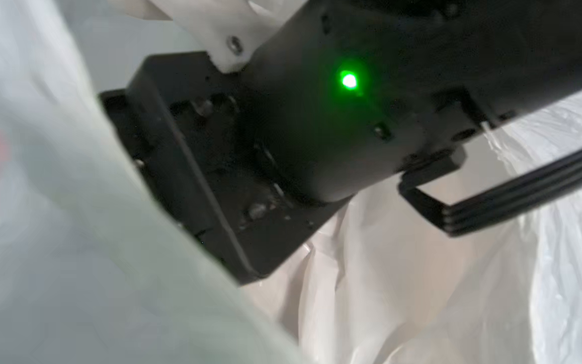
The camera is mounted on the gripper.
[request] Need depth of the spot at pixel (205, 77) from the camera. Report lengths in centimetres. Return JSON.
[reply] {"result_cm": 9.7}
[request] please estimate depth for the spot at pixel (254, 202)
Report lengths in centimetres. Return JSON.
[reply] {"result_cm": 9.2}
[request] From the camera, how far is the spot at pixel (157, 138) (centimetres)? Return JSON.
[reply] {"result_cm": 8.6}
[request] The spot at pixel (335, 304) or the spot at pixel (167, 145): which one is farther away from the camera? Return JSON.
[reply] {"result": "spot at pixel (335, 304)"}
[request] distance from camera to the spot at pixel (196, 88) (centimetres)? Return JSON.
[reply] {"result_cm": 9.3}
[request] I want to know how far the spot at pixel (179, 167) is from the camera. Report lengths in centimetres. Return JSON.
[reply] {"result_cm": 8.6}
[request] In the actual world, the spot at pixel (167, 145) is how far from the spot at pixel (205, 77) (centimetres)? Return JSON.
[reply] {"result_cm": 2.3}
[request] Give me the direct distance from the spot at pixel (157, 138) to the spot at pixel (179, 167). Report lengths in centimetres. Return JSON.
[reply] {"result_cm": 0.9}
